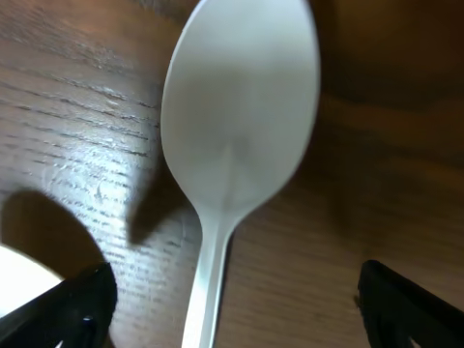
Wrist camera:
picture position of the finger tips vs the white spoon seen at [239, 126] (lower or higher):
lower
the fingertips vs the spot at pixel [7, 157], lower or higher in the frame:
lower
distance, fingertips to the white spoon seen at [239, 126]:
50 millimetres
